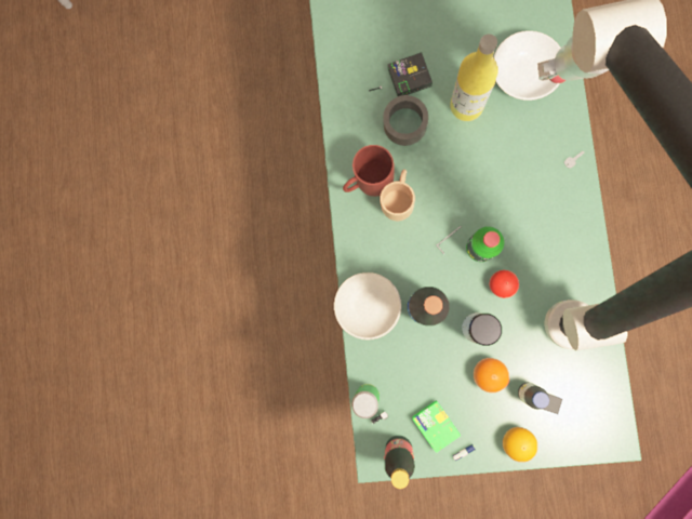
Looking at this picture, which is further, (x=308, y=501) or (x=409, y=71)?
(x=308, y=501)

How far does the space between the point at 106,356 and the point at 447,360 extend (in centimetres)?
132.4

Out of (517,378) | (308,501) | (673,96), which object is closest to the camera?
(673,96)

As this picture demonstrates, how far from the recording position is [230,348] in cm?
196.7

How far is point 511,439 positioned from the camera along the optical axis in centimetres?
115.8

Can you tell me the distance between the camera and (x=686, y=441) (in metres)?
1.812

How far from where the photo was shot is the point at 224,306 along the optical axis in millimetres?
1984

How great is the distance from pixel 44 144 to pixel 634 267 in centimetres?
215.0

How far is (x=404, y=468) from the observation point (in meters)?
1.031

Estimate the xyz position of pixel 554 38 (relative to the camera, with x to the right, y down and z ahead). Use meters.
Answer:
(0.477, -0.507, 1.290)

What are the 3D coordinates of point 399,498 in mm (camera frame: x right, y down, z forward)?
(178, 796, 1870)

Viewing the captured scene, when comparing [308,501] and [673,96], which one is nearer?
[673,96]

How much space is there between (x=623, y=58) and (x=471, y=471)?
87.8cm

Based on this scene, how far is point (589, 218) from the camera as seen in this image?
124.3 centimetres

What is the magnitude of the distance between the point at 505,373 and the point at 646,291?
1.510 feet

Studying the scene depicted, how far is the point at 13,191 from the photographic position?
209.5 cm

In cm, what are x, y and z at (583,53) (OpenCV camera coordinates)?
(32.2, -27.9, 76.2)

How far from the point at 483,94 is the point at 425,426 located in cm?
70.3

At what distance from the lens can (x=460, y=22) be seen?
1.313 m

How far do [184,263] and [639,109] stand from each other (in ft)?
5.382

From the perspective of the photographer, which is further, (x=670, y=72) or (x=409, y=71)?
(x=409, y=71)

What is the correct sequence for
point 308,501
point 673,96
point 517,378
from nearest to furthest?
point 673,96
point 517,378
point 308,501

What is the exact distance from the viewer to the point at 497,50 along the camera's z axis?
4.095ft
